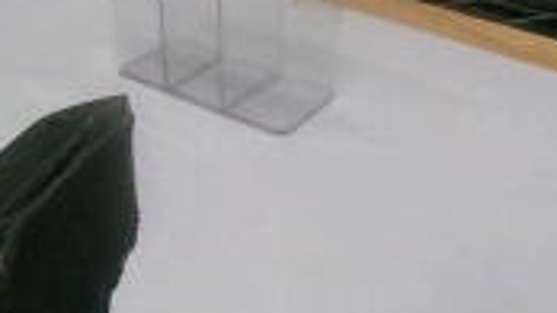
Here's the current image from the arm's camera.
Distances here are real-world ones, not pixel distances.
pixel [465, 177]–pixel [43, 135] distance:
29 centimeters
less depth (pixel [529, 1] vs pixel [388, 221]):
pixel [388, 221]
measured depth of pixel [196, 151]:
37 centimeters
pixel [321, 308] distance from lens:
28 centimeters
